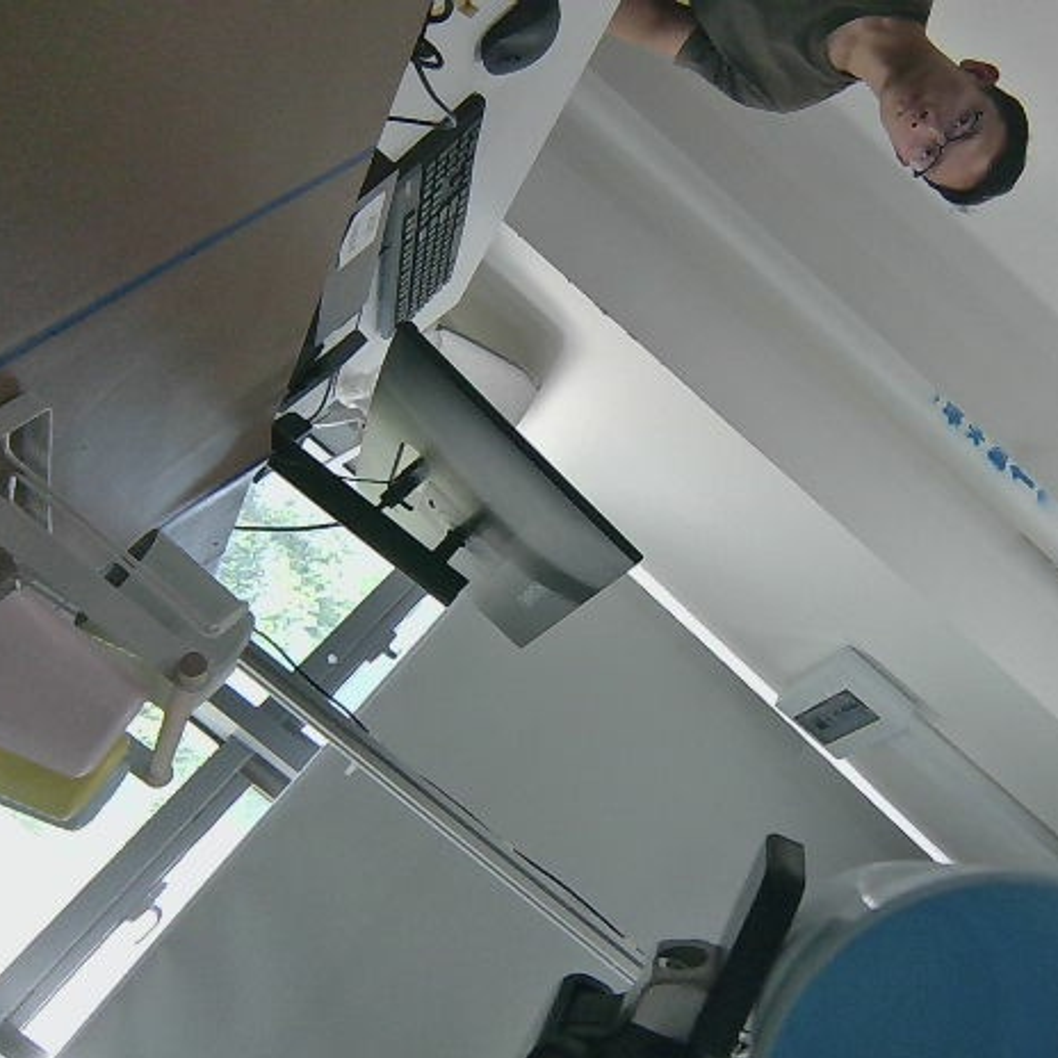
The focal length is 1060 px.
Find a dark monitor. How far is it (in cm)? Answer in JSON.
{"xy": [468, 507], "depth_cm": 115.2}
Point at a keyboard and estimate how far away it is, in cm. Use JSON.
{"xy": [432, 192], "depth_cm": 118.2}
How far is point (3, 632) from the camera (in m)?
0.518
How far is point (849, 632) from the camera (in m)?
2.642
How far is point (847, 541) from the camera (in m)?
2.442
